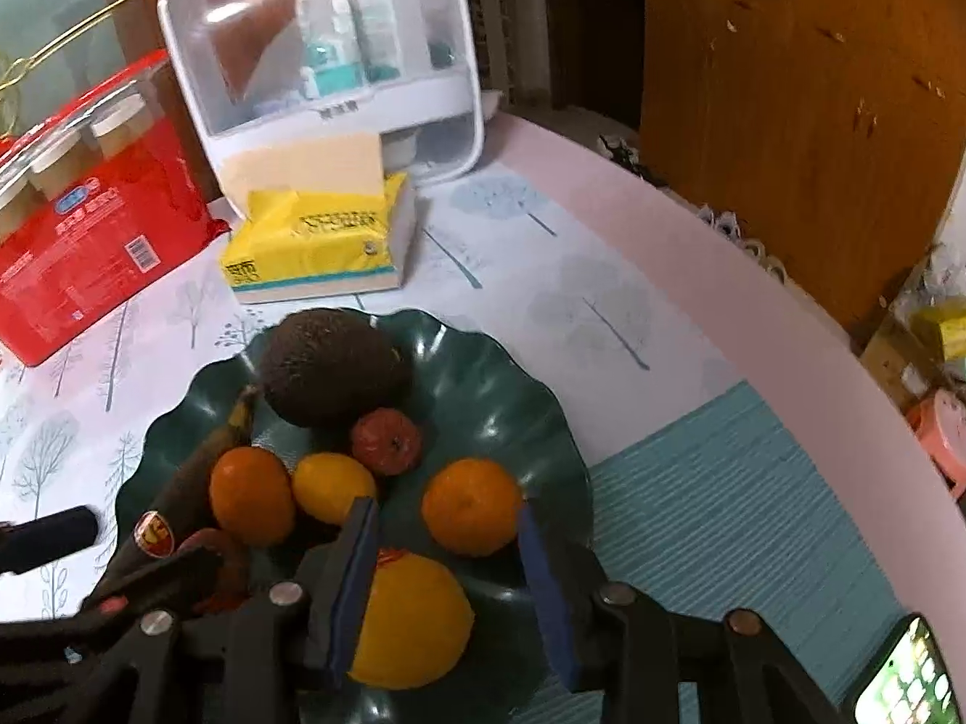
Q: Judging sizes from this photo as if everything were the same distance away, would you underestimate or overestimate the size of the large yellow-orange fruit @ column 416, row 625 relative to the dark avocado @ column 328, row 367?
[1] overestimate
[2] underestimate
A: 1
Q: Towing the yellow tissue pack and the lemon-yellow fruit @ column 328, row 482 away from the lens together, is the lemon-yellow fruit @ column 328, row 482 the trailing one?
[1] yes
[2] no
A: 1
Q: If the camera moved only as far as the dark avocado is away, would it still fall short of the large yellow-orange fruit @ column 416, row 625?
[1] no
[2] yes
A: 1
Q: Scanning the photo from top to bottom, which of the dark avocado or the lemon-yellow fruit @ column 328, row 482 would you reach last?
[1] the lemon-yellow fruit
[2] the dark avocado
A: 1
